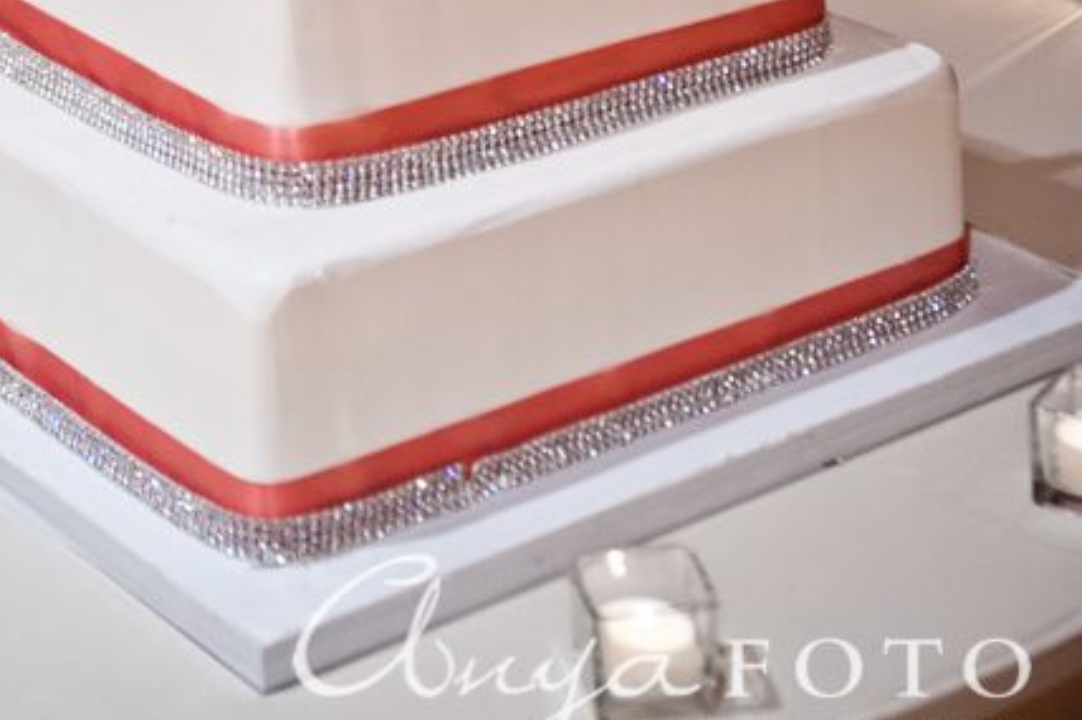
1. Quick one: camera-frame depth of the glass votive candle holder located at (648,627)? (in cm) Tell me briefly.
The depth is 164cm.
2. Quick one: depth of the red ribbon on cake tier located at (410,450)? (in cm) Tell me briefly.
The depth is 174cm.
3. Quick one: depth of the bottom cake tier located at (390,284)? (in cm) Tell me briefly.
The depth is 172cm.
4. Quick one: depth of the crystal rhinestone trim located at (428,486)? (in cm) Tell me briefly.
The depth is 174cm.
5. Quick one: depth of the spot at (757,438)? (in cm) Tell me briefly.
The depth is 179cm.
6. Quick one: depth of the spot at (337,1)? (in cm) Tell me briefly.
The depth is 173cm.
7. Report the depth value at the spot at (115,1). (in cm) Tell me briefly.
The spot at (115,1) sits about 183cm away.
